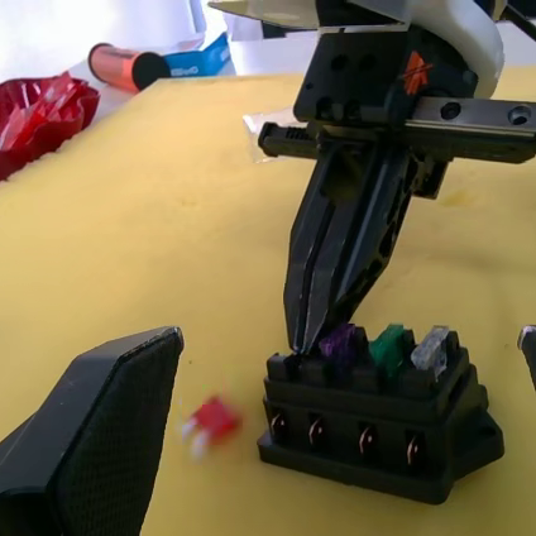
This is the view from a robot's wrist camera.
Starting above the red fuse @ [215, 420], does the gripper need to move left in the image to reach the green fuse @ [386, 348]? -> No.
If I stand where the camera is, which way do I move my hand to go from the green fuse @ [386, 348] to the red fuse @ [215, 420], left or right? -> Left.
